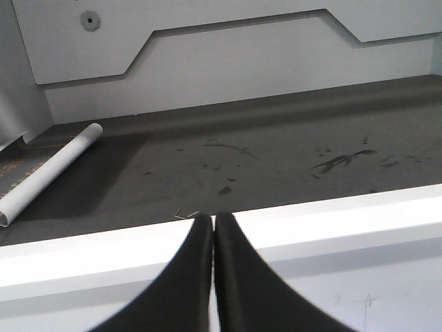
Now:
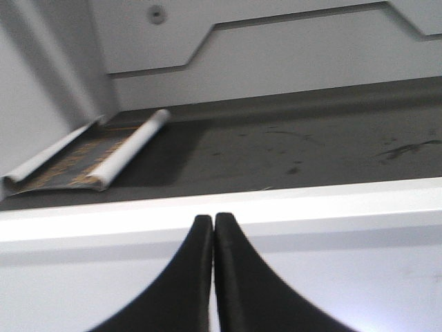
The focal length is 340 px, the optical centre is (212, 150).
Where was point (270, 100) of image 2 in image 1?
[212, 110]
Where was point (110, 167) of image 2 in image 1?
[19, 196]
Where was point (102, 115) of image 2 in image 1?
[25, 131]
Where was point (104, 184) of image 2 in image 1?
[8, 218]
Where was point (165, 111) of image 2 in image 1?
[97, 125]
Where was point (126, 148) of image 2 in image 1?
[41, 172]
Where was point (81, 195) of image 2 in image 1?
out of view
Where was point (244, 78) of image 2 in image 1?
[186, 87]
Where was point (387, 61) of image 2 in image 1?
[325, 68]
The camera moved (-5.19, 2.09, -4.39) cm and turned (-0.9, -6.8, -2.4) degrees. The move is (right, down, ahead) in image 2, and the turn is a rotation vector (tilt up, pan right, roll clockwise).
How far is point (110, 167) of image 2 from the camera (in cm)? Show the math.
In image 1: (19, 196)
Lens distortion: small
Corrected for the turn = (19, 196) rotated by (0.9, 6.8, 2.4) degrees = (68, 181)
Disparity in x = 68 - 110 = -42 px
Pixels from centre = 68 - 212 = -144 px
Depth = (focal length · move right - pixels from centre · move ahead) / disparity = (340 · (-5.19) - (-144) · (-4.39)) / (-42) = (-1764.6 - 632.16) / (-42) = -2396.76 / (-42) = 57.1 cm
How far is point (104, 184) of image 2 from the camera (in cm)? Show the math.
In image 1: (8, 218)
Lens distortion: small
Corrected for the turn = (8, 218) rotated by (0.9, 6.8, 2.4) degrees = (58, 201)
Disparity in x = 58 - 104 = -46 px
Pixels from centre = 58 - 212 = -154 px
Depth = (focal length · move right - pixels from centre · move ahead) / disparity = (340 · (-5.19) - (-154) · (-4.39)) / (-46) = (-1764.6 - 676.06) / (-46) = -2440.66 / (-46) = 53.1 cm
